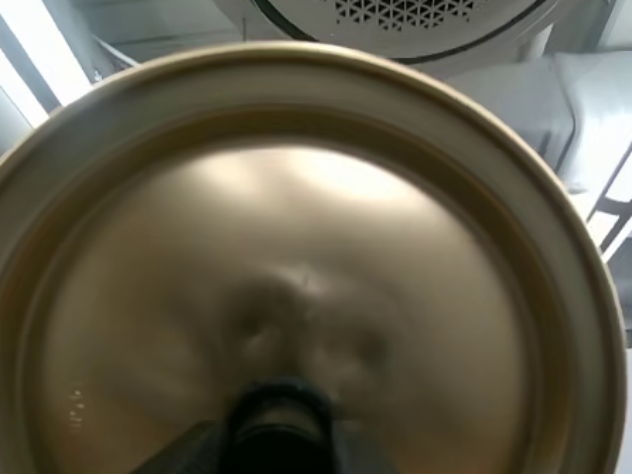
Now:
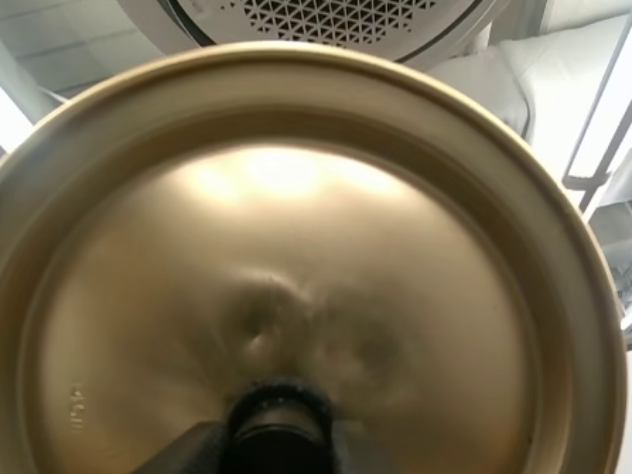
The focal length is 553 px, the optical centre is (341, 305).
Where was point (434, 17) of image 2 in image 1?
[494, 10]
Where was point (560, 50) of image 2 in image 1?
[614, 70]
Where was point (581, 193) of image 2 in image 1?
[615, 217]
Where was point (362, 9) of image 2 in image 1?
out of view
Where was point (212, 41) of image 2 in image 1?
[269, 4]
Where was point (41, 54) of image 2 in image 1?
[98, 6]
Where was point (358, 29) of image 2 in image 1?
[416, 11]
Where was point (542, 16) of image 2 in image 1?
[603, 29]
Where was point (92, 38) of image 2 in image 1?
out of view
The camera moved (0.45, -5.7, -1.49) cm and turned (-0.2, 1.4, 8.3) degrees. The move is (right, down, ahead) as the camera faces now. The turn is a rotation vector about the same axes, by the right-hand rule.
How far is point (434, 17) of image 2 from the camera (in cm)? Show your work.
Match in image 1: (494, 10)
Lens distortion: small
Corrected for the turn = (494, 10) rotated by (0.2, -1.4, -8.3) degrees = (436, -9)
Disparity in y = -9 − 17 = -26 px
Pixels from centre = -9 − 305 = -314 px
Depth = (focal length × move down − pixels from centre × move ahead) ÷ disparity = (553 × (-5.7) − (-314) × (-1.49)) ÷ (-26) = (-3152.1 − 467.86) ÷ (-26) = -3619.96 ÷ (-26) = 139.2 cm
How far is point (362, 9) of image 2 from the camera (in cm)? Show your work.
Match in image 1: out of view, so can't triangulate
Estimated depth ≈ 134.6 cm
